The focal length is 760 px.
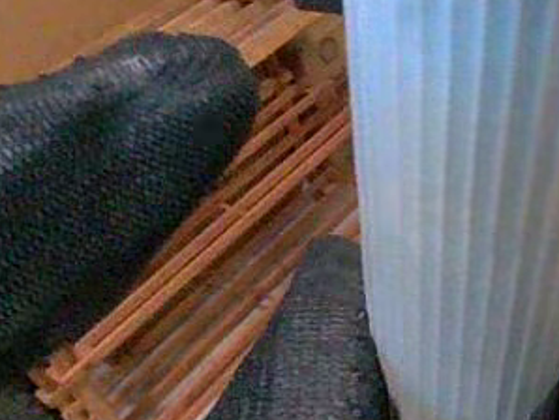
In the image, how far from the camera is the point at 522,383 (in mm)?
67

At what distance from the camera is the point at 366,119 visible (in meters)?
0.060

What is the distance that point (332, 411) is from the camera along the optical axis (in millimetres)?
62

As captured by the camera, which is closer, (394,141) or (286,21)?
(394,141)

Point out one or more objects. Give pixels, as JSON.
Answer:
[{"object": "handle", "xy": [498, 130]}]

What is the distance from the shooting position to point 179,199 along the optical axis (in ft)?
0.317

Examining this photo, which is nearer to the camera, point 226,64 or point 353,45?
point 353,45

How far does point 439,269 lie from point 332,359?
0.048ft

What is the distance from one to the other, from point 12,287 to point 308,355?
0.125 feet

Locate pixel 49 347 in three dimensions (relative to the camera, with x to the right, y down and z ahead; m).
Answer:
(-0.027, 0.016, 0.096)

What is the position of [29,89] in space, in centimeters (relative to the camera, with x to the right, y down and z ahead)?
(-2.9, -1.5, 9.6)

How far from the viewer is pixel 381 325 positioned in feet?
0.227

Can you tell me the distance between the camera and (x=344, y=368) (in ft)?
0.220

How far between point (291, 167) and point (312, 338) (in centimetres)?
89.6

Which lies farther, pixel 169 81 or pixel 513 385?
pixel 169 81

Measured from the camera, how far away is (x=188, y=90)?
9.9 centimetres

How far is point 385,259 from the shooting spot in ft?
0.211
